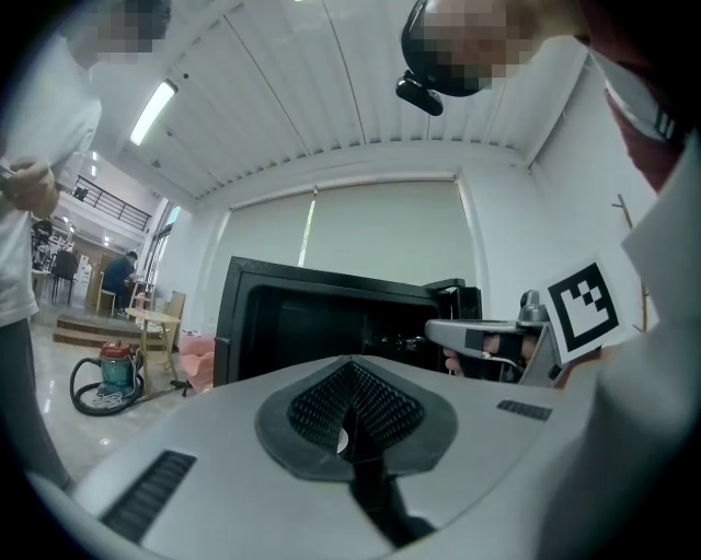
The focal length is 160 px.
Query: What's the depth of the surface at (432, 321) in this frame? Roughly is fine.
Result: 0.2 meters
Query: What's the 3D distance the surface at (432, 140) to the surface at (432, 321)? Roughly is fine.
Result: 2.1 meters
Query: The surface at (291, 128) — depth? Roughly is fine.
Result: 1.3 meters
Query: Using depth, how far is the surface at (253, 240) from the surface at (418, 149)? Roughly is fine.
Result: 2.2 meters
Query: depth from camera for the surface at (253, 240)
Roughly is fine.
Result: 2.0 meters
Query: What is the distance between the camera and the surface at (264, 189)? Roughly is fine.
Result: 1.9 meters
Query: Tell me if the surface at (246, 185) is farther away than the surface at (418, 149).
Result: yep
